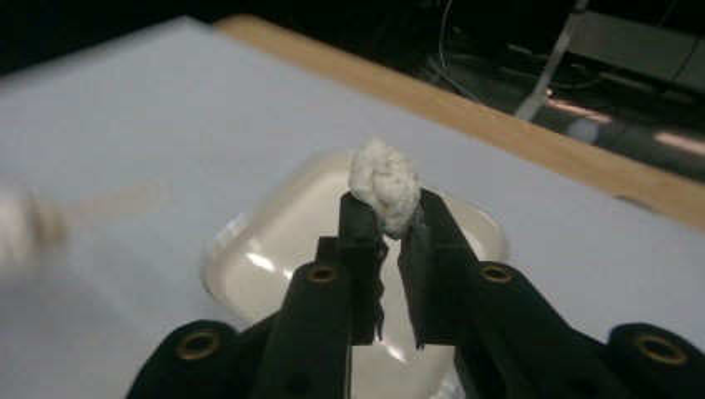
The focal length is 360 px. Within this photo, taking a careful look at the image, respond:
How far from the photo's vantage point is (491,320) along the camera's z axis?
0.058m

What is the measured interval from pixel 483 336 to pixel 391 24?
1.544 metres

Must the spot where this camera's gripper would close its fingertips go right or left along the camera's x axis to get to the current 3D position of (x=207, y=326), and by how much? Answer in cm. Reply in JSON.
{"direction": "left", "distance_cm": 3.2}

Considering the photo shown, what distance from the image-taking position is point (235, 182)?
10.94 inches

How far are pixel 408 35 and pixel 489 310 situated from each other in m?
1.675

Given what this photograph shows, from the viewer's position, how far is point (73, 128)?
0.309 m

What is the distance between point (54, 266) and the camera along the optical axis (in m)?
0.219

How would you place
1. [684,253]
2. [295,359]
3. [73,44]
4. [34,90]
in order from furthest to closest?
[73,44], [34,90], [684,253], [295,359]

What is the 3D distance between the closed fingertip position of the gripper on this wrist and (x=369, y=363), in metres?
0.112

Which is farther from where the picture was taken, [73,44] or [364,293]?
[73,44]

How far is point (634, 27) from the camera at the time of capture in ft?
4.132

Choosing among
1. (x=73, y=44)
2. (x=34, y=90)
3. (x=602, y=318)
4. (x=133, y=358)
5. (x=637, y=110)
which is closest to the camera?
(x=133, y=358)

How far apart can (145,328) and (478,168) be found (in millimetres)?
265

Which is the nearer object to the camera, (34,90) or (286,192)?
(286,192)

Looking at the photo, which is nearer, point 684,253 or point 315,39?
point 684,253

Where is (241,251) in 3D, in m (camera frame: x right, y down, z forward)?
(-0.070, 0.034, 0.231)

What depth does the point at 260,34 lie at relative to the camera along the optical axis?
505 millimetres

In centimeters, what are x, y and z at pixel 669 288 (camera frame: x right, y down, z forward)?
(20.8, 5.9, 23.6)

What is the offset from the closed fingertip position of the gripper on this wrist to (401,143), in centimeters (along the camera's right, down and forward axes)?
(3.5, -5.6, 21.1)

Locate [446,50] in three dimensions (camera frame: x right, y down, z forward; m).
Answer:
(0.469, -0.737, 1.789)

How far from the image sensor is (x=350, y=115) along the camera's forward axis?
34.9 cm

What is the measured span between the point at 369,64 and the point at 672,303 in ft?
1.257

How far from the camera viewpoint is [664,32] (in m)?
1.228

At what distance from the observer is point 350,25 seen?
4.548 feet

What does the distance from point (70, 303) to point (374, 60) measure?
56.70 inches

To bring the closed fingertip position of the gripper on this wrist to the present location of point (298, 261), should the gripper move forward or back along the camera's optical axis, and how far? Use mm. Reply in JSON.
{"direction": "forward", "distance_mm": 119}
